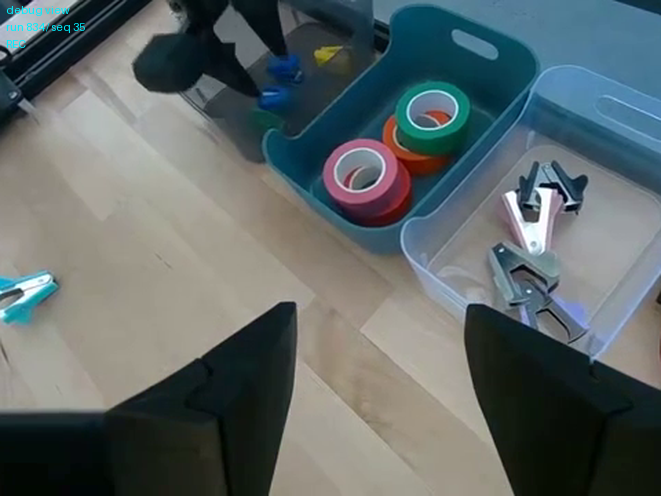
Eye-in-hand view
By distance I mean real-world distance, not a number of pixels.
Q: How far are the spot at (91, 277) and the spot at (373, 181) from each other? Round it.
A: 0.29 m
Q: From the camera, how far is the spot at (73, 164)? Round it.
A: 0.51 m
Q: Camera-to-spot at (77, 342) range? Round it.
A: 0.41 m
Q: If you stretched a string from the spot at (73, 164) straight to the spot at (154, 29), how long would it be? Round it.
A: 0.21 m
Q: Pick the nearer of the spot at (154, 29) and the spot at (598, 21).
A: the spot at (154, 29)
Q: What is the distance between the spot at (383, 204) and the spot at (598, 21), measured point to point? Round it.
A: 1.50 m
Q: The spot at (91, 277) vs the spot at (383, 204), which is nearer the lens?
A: the spot at (383, 204)
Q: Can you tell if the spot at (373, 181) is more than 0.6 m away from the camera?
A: nope
